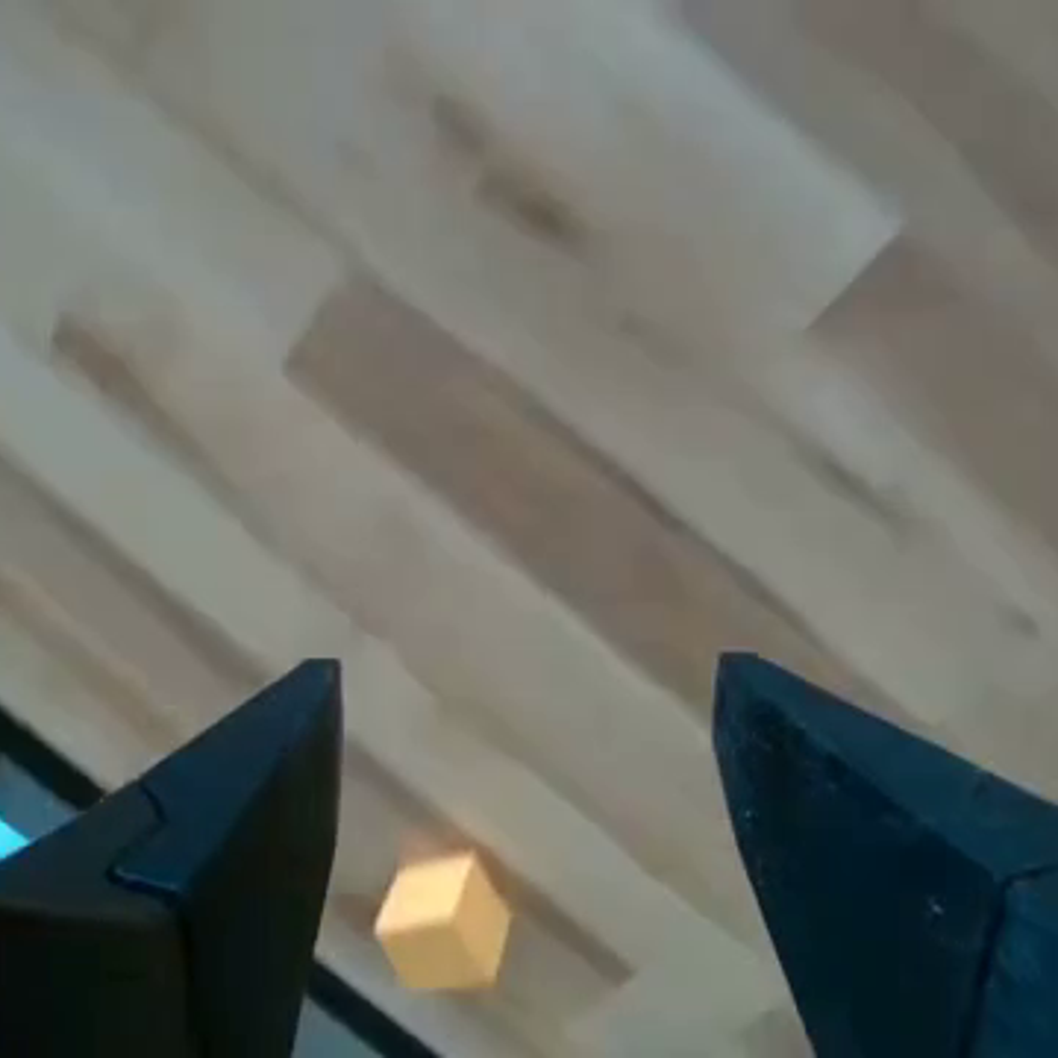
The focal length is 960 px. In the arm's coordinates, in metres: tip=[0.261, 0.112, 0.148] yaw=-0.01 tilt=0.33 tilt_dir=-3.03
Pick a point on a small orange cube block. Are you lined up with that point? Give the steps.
Small orange cube block: pixel (445, 915)
Where the gripper would land: (683, 377)
Error right in the image ~ -0.055 m
Error up in the image ~ -0.173 m
Image right, in the arm's axes = (cos(yaw), sin(yaw)) = (cos(-0.01), sin(-0.01)) = (1.000, -0.010)
Image up, in the arm's axes = (-sin(yaw), cos(yaw)) = (0.010, 1.000)
Move = error right * image right + error up * image up = -0.055 * (1.000, -0.010) + (-0.173) * (0.010, 1.000) = (-0.057, -0.172) m
Target = tip + move = (0.261, 0.112) + (-0.057, -0.172) = (0.204, -0.060) m
Distance to move = sqrt((-0.057)**2 + (-0.172)**2) = 0.181 m
Lined up (within 0.02 m)? 0.181 >= 0.02, so no
